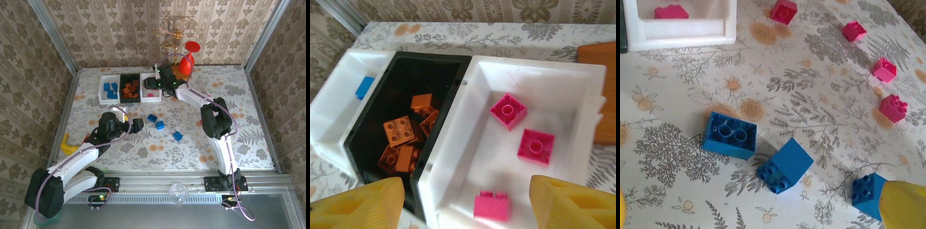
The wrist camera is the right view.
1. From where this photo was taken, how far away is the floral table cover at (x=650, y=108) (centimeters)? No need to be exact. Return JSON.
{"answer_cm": 25}
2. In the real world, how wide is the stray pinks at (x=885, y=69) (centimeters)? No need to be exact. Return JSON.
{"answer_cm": 4}
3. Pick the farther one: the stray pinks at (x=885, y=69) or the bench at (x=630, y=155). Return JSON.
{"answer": "stray pinks"}
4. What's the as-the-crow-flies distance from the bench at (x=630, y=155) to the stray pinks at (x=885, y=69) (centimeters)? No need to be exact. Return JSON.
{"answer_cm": 40}
